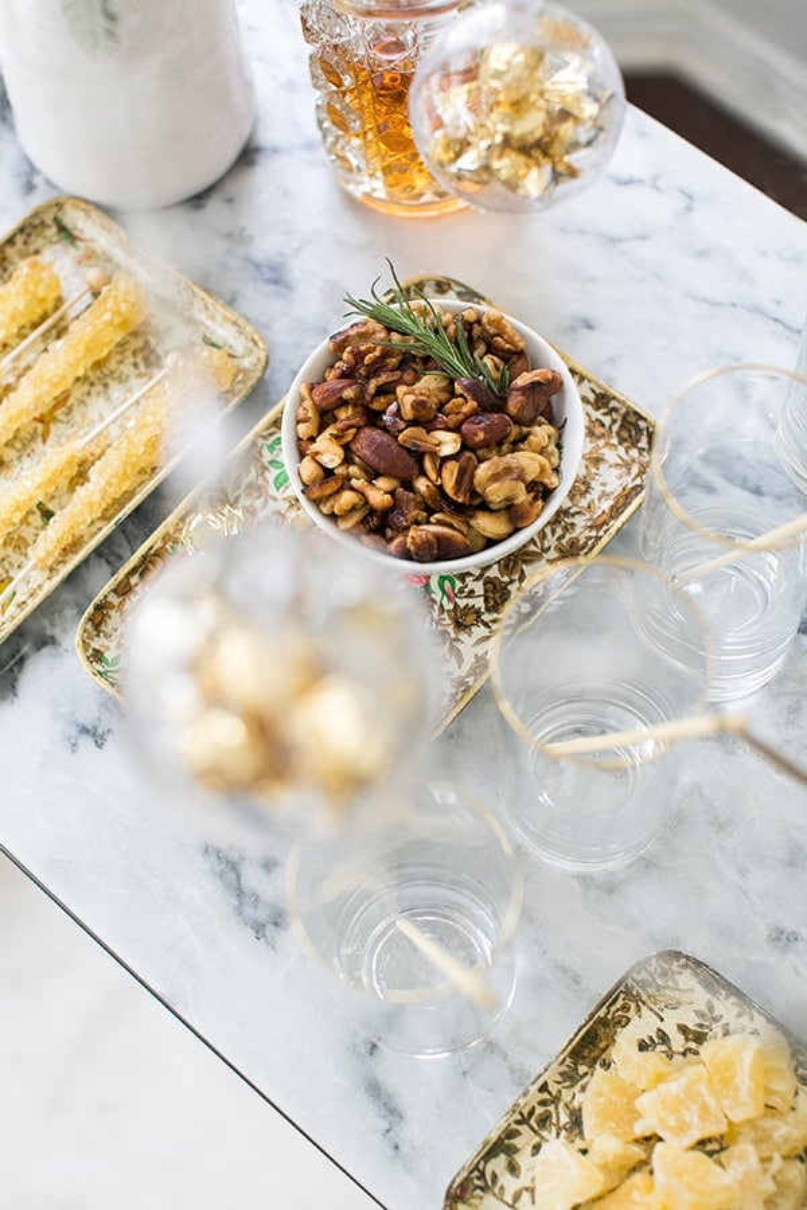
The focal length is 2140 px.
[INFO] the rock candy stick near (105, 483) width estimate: 0.7 in
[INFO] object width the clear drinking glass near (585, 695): 2.9 in
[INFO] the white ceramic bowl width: 4.5 in
